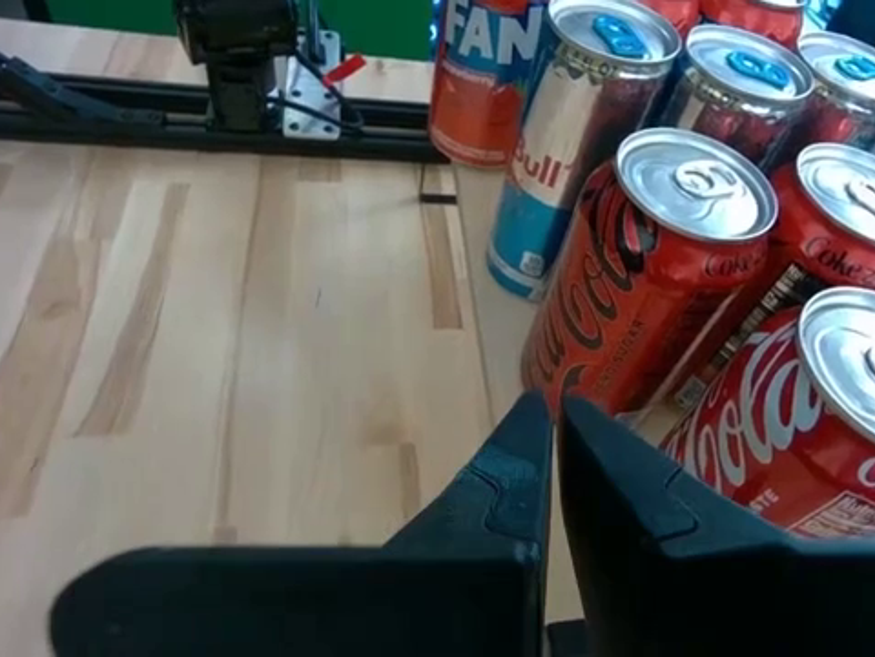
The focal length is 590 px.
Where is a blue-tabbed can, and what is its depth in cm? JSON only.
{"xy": [611, 44], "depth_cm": 21.2}
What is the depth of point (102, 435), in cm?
36.4
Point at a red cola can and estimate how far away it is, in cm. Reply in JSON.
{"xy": [859, 230], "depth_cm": 19.0}
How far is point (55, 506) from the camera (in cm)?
33.4
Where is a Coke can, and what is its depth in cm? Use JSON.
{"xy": [837, 431], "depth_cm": 14.3}
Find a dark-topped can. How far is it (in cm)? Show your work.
Pixel: (744, 84)
Opposite edges: (679, 66), (798, 117)
Apparent size = √((798 − 679)² + (117 − 66)²) = 129 px
Actual size ≈ 4.9 cm
Depth = focal length × actual size / apparent size = 590 × 4.9 / 129 = 22.4 cm
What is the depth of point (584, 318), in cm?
20.8
